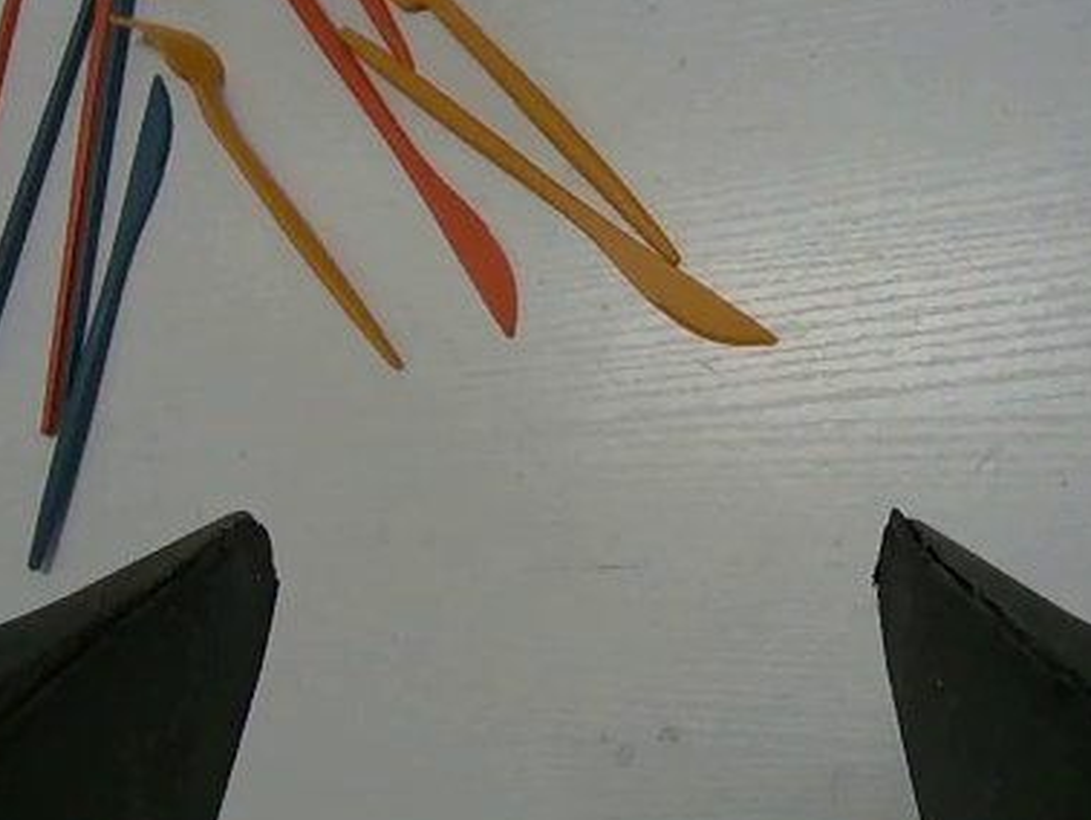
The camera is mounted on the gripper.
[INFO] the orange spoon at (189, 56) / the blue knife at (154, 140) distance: 0.033 m.
